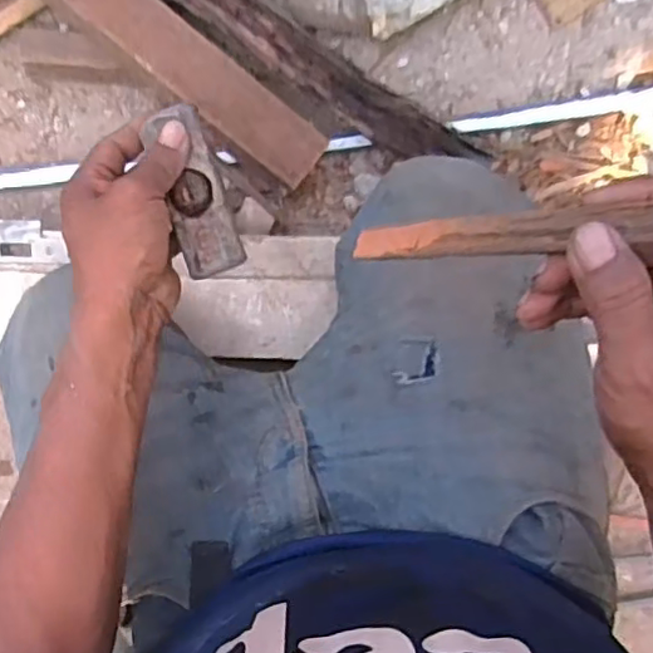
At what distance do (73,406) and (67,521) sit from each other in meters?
0.06

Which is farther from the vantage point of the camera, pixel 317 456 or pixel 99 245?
pixel 317 456

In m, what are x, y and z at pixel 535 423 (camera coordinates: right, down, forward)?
(0.133, 0.070, 0.515)

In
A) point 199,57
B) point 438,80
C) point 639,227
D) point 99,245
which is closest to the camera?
point 639,227

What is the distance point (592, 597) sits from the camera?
1.611 feet

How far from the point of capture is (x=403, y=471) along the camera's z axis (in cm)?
50.4

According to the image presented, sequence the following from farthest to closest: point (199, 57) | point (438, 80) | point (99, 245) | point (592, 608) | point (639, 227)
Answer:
point (438, 80) → point (199, 57) → point (592, 608) → point (99, 245) → point (639, 227)

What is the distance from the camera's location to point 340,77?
0.75 meters

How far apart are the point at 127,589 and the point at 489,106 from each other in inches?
24.34

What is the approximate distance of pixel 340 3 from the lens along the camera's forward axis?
0.82 meters

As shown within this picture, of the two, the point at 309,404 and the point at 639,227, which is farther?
the point at 309,404

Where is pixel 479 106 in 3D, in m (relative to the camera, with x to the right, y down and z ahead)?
(0.143, -0.216, 0.834)

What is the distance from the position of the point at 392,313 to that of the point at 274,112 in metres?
0.26

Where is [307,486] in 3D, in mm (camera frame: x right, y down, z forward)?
(-16, 111, 483)

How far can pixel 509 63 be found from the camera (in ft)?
2.75

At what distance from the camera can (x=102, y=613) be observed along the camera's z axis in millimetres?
353

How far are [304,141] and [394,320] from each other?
239 millimetres

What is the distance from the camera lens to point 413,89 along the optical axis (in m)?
0.83

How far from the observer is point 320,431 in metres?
0.52

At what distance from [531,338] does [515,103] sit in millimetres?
387

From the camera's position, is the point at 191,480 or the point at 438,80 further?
the point at 438,80

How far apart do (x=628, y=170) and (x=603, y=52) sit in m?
0.12

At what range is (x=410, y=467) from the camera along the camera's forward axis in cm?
50.3
